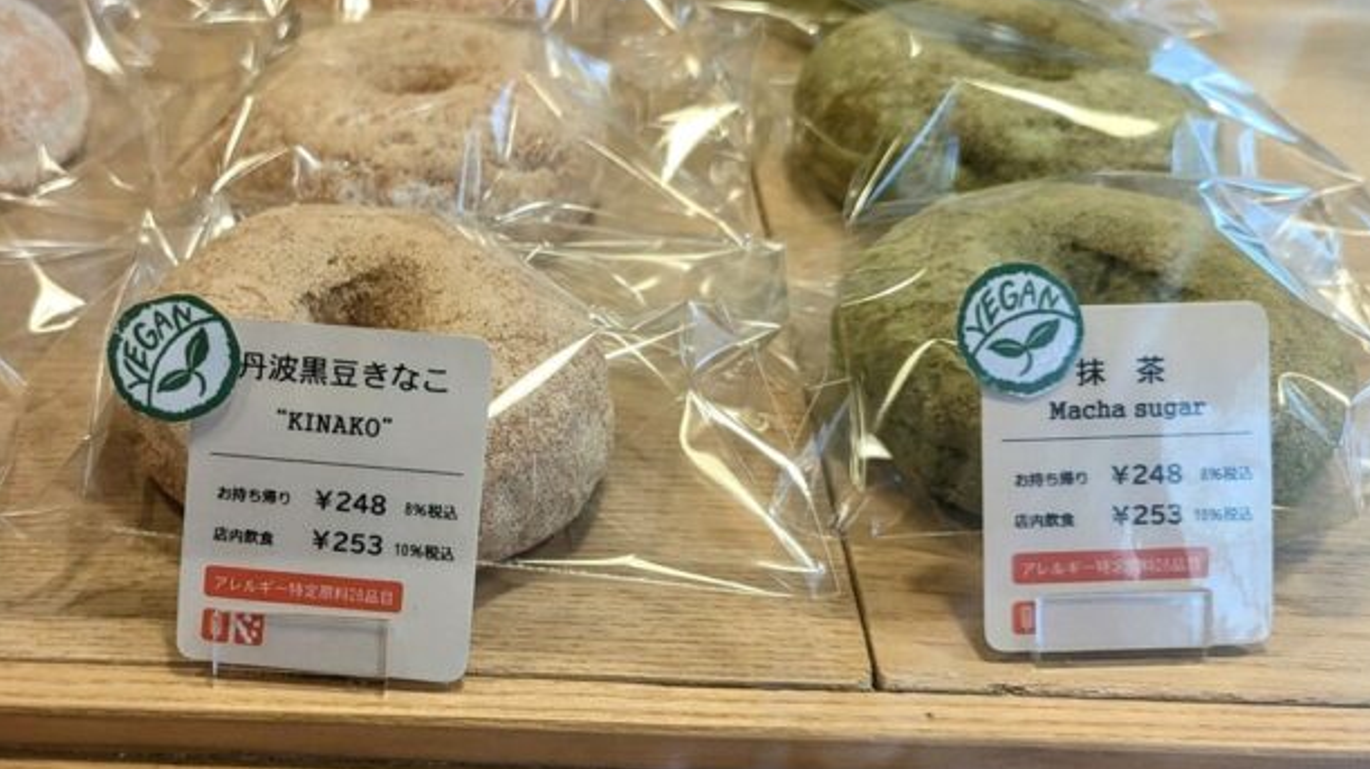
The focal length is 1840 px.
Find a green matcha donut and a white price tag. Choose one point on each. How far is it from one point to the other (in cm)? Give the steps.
Green matcha donut: at (1099, 270), depth ≈ 34.4 cm
White price tag: at (339, 503), depth ≈ 29.3 cm
Offset in the image plane ≈ 14.6 cm
Depth offset = 34.4 - 29.3 = 5.1 cm
Total distance = √(offset in the image plane² + depth offset²) = √(14.6² + 5.1²) = 15.5 cm
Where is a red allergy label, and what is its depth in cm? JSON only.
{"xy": [306, 590], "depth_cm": 29.6}
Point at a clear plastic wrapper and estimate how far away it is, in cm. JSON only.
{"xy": [552, 346], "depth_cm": 32.8}
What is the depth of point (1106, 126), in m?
0.403
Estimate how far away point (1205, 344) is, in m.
0.302
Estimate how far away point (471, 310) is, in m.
0.327
